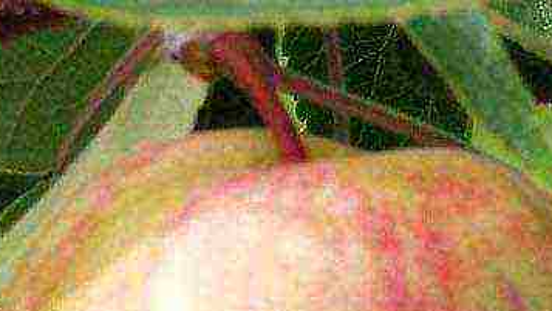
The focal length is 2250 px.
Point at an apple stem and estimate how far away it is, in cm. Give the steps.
Pixel: (258, 87)
Opposite edges: (224, 33), (303, 160)
Size in the image = sqrt((303 - 224)**2 + (160 - 33)**2) = 150 px
Real size ~ 1.7 cm
Depth = focal length * real size / size in the image = 2250 * 1.7 / 150 = 25.5 cm
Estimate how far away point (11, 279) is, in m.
0.258
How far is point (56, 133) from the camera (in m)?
0.313
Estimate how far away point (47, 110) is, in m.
0.313
